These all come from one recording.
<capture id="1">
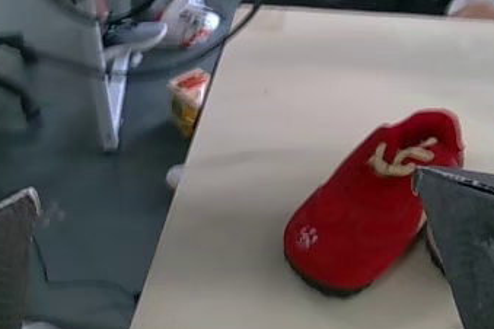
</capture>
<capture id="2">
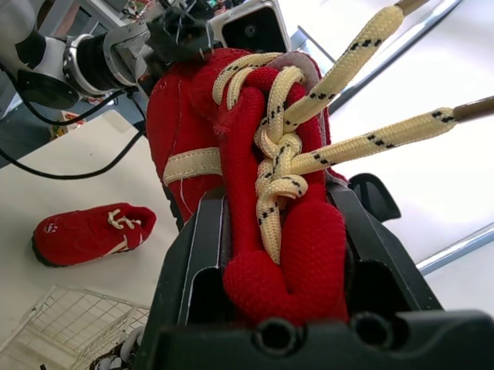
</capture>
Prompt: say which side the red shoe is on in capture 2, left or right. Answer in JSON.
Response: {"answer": "left"}

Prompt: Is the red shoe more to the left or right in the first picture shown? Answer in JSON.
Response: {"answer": "right"}

